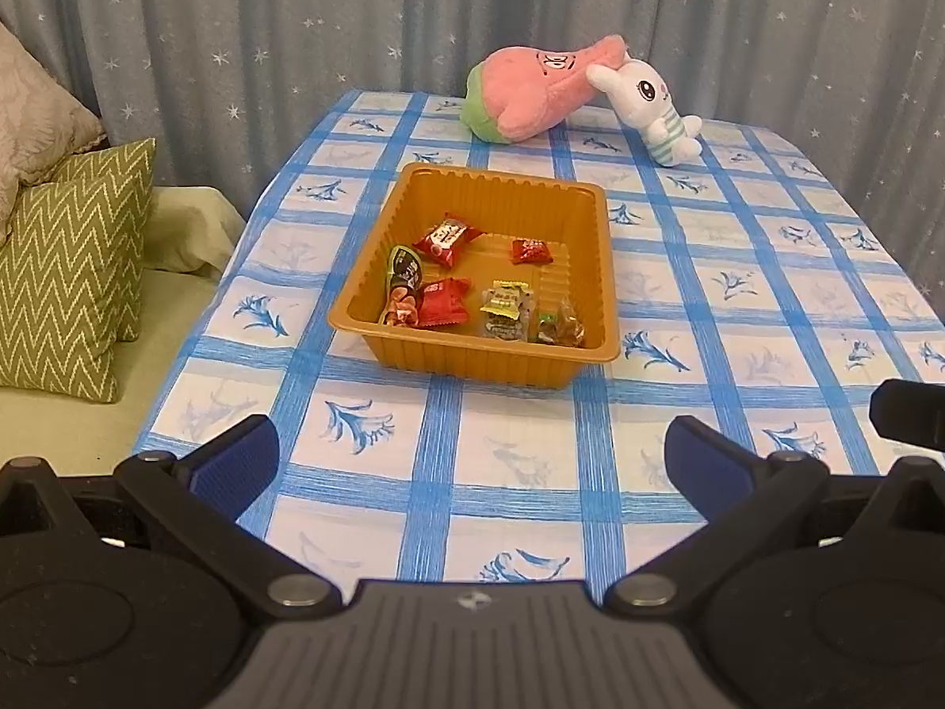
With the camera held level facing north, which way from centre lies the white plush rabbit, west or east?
east

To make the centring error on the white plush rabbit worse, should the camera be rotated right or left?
left

